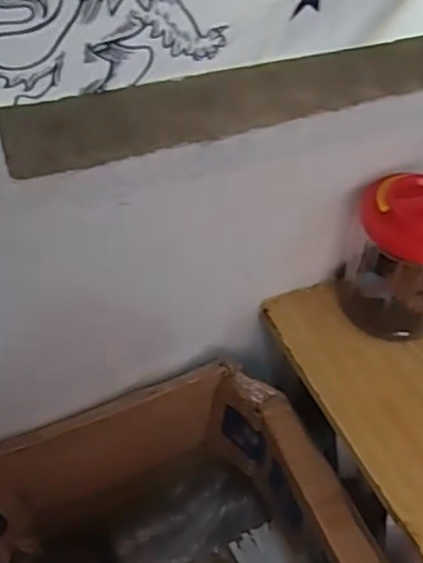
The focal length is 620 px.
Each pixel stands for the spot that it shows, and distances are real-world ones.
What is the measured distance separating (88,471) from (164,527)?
0.679 ft

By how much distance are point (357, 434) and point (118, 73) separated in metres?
0.469

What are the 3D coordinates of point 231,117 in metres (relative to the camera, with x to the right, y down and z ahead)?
(0.021, -0.166, 0.641)

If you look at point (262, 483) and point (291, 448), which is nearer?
point (291, 448)

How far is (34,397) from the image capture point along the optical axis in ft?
2.392

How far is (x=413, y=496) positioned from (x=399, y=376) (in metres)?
0.159

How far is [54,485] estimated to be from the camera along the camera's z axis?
872 millimetres

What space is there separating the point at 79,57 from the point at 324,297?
1.414 ft

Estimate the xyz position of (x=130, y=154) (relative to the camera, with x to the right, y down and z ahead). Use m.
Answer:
(-0.074, -0.115, 0.578)

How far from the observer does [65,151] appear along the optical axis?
0.578 meters

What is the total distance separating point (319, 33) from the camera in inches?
28.19

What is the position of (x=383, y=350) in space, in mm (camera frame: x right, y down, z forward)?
(220, 89, 786)

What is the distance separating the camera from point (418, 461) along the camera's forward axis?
67.9 cm

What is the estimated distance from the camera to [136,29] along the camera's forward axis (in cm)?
61.7

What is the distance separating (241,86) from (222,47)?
45mm

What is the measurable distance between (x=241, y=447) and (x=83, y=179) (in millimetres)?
511

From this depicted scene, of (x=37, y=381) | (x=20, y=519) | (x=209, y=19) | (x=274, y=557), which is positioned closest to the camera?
(x=209, y=19)

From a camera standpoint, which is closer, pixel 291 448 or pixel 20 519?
pixel 291 448

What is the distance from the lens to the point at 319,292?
0.847 meters

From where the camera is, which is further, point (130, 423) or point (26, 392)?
point (130, 423)

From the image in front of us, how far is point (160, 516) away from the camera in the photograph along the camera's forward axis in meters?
1.020

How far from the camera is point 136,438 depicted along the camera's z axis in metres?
0.935

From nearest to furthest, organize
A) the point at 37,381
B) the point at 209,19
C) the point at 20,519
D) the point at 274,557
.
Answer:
the point at 209,19, the point at 37,381, the point at 20,519, the point at 274,557
